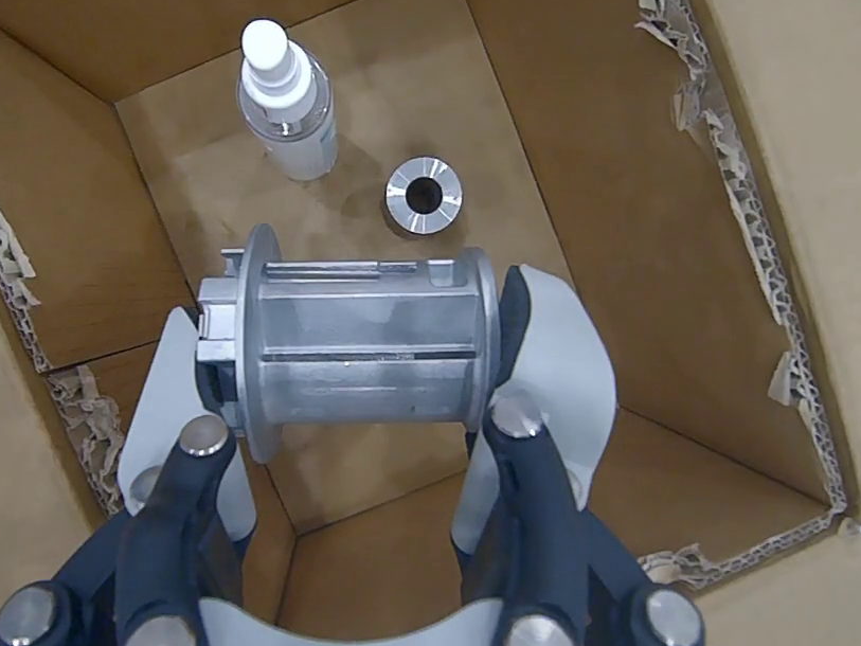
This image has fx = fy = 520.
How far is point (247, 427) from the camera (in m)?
0.101
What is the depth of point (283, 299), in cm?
10.4
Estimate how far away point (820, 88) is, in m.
0.155
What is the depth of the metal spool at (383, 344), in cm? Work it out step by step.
Real size ~ 5.9 cm
Endpoints: (198, 344), (499, 344)
Size in pixels = 499 - 198 = 301 px
Distance from the camera = focal length * real size / size in pixels = 520 * 5.9 / 301 = 10.2 cm
